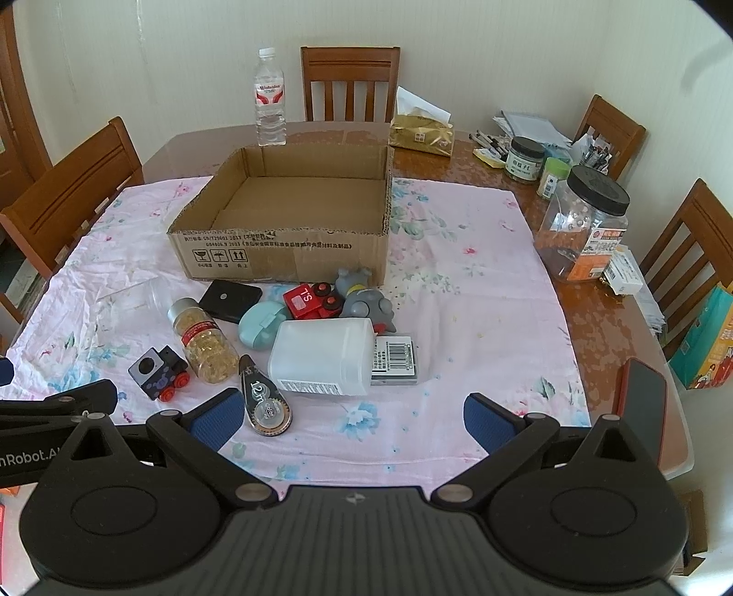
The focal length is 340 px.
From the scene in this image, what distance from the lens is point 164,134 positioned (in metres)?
1.31

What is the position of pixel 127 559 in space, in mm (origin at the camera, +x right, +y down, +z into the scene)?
(-34, 37, 32)

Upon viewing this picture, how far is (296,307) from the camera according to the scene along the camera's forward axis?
13.39 inches

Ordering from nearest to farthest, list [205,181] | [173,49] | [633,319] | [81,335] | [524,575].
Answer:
1. [524,575]
2. [81,335]
3. [633,319]
4. [205,181]
5. [173,49]

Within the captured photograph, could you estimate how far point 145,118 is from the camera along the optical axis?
48.20 inches

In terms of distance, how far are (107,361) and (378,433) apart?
0.31 metres

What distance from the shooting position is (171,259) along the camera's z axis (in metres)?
0.42

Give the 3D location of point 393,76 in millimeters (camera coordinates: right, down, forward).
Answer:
(149, -937, 1102)

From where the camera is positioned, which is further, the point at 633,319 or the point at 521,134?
the point at 521,134

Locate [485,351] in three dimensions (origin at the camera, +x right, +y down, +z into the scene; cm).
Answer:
(13.7, 3.9, 34.0)

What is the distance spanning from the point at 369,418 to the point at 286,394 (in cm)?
8.1

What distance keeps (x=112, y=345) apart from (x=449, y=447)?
0.39 m

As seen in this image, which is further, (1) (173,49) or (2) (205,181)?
(1) (173,49)

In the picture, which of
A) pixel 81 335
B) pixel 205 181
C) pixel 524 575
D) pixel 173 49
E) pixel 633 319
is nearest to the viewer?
pixel 524 575

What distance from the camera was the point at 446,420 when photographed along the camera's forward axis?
29.4 cm

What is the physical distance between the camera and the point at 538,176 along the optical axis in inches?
22.54

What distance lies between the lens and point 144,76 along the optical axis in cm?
105.0

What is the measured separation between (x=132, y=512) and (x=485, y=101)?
1624 millimetres

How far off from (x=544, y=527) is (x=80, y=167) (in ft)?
2.82

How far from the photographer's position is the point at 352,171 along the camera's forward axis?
52.4 centimetres

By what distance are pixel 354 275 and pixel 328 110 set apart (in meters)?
1.19

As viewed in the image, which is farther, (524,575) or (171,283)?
(171,283)

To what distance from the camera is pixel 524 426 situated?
89 mm
